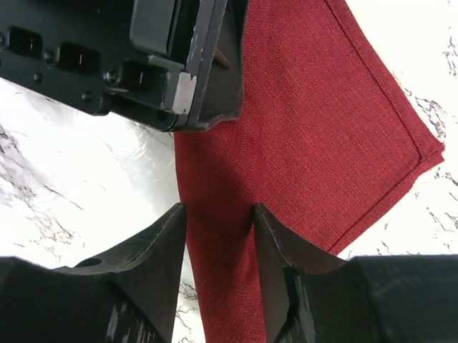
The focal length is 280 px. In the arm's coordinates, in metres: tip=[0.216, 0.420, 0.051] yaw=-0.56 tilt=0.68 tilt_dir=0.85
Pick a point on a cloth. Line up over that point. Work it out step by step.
Cloth: at (328, 144)
Going straight down, the gripper lands at: (218, 206)
Gap right in the image ≈ 0.074 m
Gap up in the image ≈ 0.030 m
Image right, in the arm's axes = (cos(yaw), sin(yaw)) = (cos(-0.56), sin(-0.56)) = (0.847, -0.531)
Image up, in the arm's axes = (-sin(yaw), cos(yaw)) = (0.531, 0.847)
Move = gap right · image right + gap up · image up = 0.074 · (0.847, -0.531) + 0.030 · (0.531, 0.847) = (0.079, -0.014) m
New position = tip + move = (0.216, 0.420) + (0.079, -0.014) = (0.295, 0.406) m
Distance to move = √(0.079² + (-0.014)²) = 0.080 m
Already lined up (within 0.02 m)? 0.080 ≥ 0.02, so no
